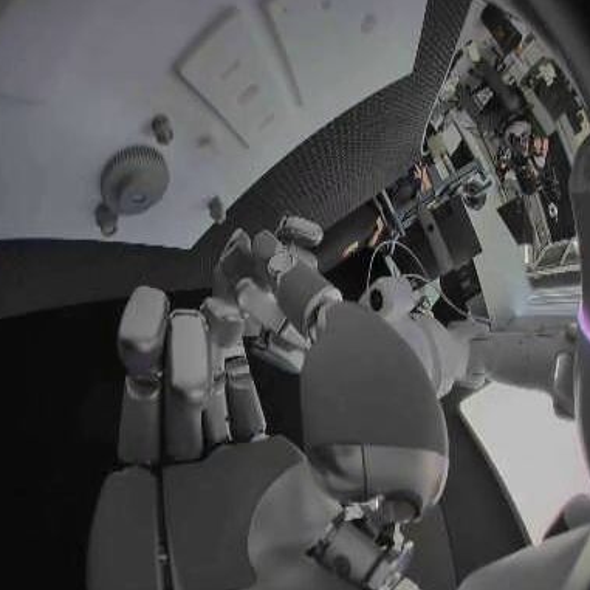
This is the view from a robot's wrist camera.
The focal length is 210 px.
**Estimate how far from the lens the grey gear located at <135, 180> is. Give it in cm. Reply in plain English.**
Close to 12.5 centimetres.

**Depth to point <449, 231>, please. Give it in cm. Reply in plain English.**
Somewhere near 102.6 centimetres.

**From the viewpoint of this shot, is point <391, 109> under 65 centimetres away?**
Yes

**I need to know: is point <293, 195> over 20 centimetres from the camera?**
Yes

